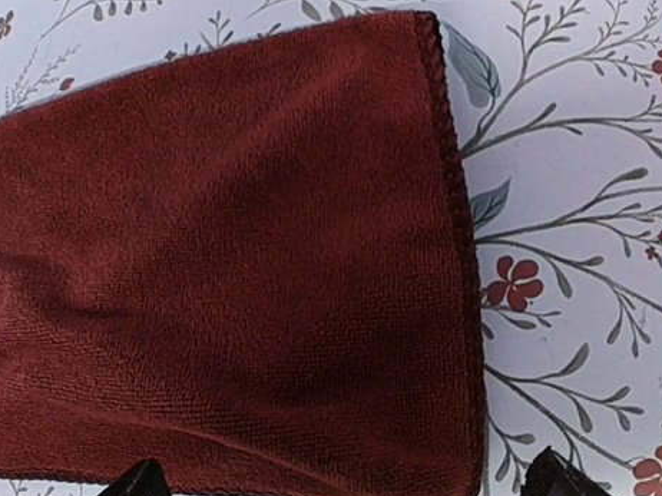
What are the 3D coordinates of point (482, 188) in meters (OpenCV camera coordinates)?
(0.042, -0.017, 0.132)

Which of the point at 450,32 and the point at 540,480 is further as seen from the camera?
the point at 450,32

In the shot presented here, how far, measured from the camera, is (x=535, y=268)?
0.126 metres

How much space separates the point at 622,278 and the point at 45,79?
219mm

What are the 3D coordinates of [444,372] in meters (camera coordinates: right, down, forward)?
(0.029, 0.032, 0.121)

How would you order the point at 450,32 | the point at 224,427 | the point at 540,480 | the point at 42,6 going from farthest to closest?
the point at 42,6 → the point at 450,32 → the point at 224,427 → the point at 540,480

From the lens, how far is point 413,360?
12.2 cm

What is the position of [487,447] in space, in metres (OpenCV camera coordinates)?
(0.043, 0.055, 0.122)

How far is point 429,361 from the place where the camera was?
0.398 ft

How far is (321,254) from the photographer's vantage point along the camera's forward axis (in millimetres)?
130

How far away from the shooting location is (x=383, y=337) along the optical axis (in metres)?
0.124

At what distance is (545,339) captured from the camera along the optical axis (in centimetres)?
12.3

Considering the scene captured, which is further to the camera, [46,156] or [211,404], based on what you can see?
[46,156]

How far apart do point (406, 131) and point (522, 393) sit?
3.10 inches

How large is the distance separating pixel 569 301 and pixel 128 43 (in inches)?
6.81

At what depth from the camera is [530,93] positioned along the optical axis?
0.132m

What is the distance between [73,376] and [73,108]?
0.301 ft

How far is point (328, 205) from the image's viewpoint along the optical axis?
13.1 centimetres

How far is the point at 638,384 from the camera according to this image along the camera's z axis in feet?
0.380

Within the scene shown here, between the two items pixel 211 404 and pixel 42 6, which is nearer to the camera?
pixel 211 404

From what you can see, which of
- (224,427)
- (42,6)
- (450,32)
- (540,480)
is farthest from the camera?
(42,6)

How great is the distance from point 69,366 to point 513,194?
0.138 m
